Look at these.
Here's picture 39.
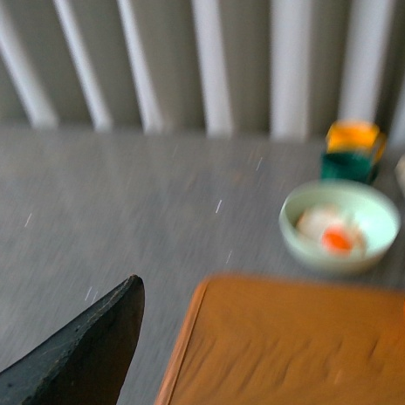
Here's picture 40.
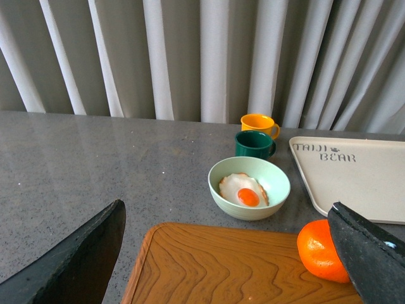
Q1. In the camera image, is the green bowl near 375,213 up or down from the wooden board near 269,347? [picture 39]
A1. Up

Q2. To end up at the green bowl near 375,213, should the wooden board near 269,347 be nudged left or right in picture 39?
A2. Right

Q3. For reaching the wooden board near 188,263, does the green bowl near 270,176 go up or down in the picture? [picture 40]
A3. Down

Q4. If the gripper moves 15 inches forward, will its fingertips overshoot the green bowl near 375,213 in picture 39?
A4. Yes

